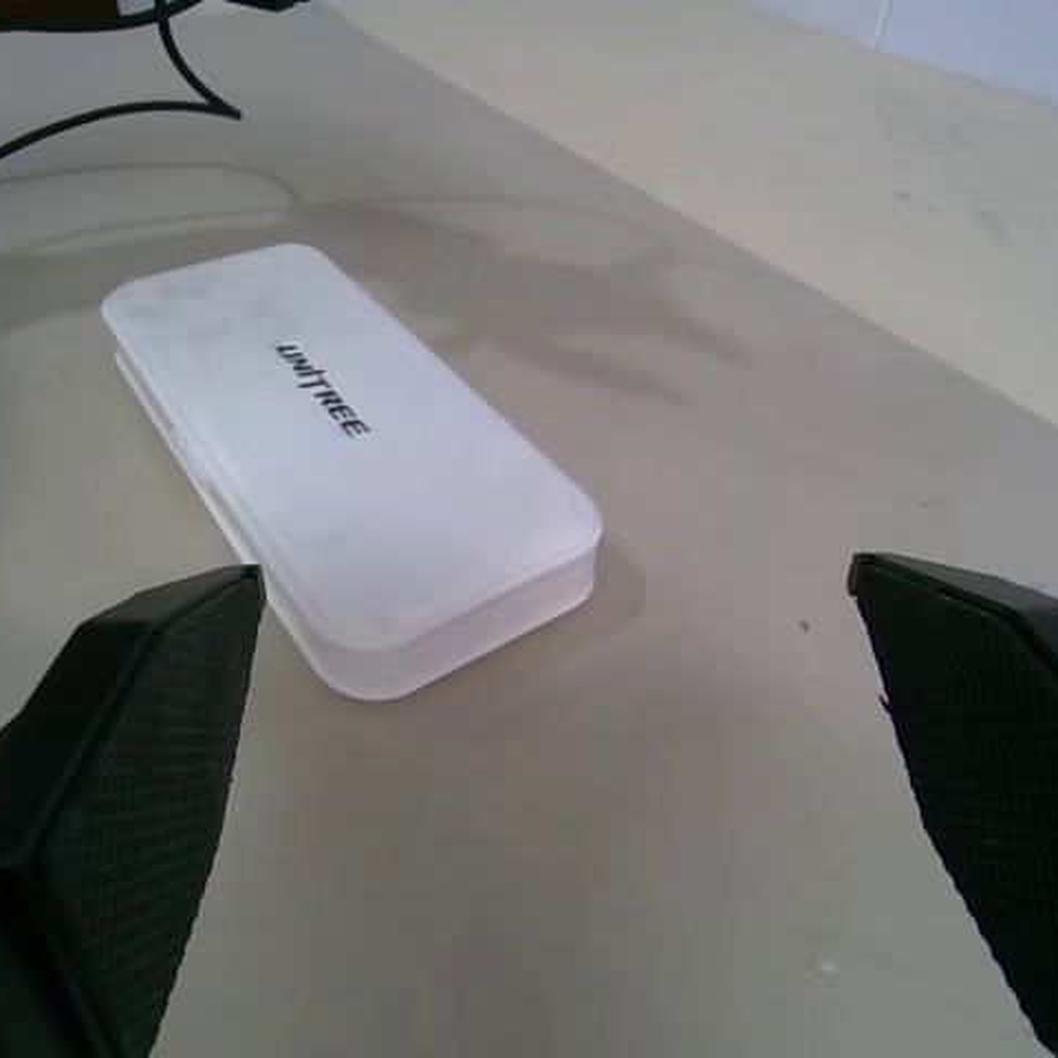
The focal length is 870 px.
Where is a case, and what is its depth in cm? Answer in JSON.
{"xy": [353, 463], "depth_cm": 25.4}
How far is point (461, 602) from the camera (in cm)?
22.1
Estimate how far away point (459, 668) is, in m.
0.235
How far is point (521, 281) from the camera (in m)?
0.381
